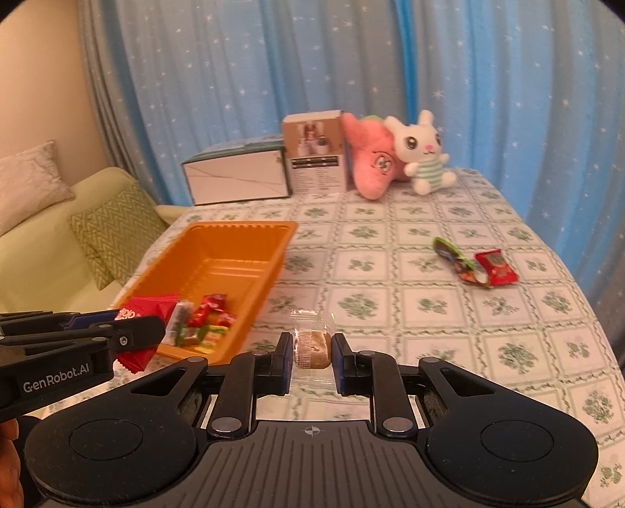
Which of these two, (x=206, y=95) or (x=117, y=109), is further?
(x=117, y=109)

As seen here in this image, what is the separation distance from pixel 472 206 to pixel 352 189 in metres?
0.283

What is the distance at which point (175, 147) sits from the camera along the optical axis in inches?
46.99

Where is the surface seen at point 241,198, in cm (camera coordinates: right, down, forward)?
(-17.5, -18.2, 70.8)

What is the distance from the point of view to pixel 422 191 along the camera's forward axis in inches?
23.10

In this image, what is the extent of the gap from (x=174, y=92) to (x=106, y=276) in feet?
2.865

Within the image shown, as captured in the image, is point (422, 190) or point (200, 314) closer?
point (200, 314)

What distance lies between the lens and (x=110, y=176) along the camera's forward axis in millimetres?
1191

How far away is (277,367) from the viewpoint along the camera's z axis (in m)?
0.092

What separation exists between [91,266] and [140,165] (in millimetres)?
592

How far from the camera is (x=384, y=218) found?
0.547 m

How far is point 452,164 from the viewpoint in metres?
0.750

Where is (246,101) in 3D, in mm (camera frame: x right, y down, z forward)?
(-230, -601, 900)

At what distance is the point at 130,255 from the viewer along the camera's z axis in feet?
3.684

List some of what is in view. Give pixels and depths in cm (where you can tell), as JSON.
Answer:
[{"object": "table", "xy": [449, 313], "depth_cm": 34.7}, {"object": "clear-wrapped biscuit", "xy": [315, 344]}]

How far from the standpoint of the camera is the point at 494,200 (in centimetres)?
55.9

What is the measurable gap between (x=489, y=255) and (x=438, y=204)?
223 millimetres
